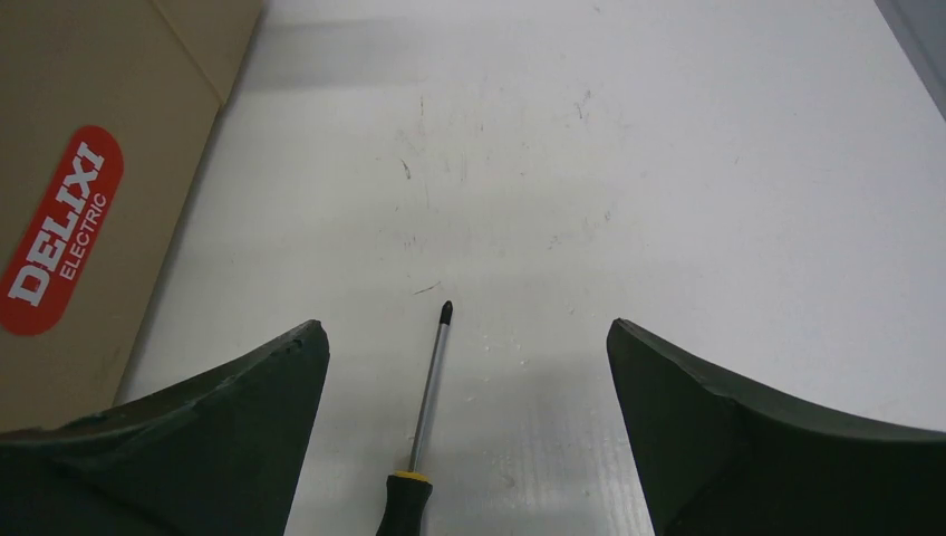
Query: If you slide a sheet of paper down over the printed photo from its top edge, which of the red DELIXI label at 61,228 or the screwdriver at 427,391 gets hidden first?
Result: The red DELIXI label.
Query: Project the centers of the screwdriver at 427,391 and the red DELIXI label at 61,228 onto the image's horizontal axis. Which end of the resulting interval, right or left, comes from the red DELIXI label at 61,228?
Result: Left.
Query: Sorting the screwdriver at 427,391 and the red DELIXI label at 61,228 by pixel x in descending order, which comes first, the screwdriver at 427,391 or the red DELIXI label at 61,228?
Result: The screwdriver.
